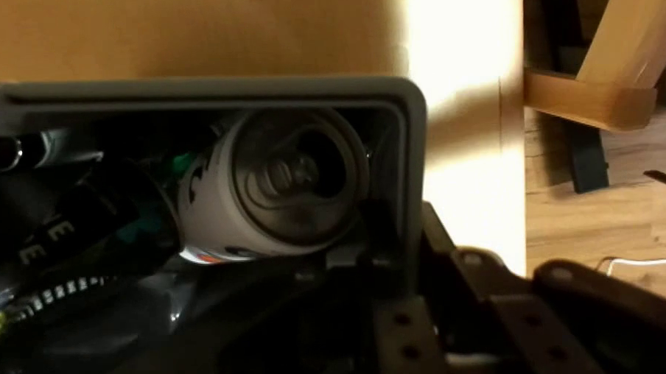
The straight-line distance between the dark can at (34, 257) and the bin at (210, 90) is 12.7 centimetres.
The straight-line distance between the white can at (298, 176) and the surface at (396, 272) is 7.7 centimetres.
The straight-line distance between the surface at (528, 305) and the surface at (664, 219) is 151.3 centimetres.
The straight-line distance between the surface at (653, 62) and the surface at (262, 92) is 35.4 centimetres.
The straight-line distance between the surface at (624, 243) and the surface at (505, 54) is 112.1 centimetres.
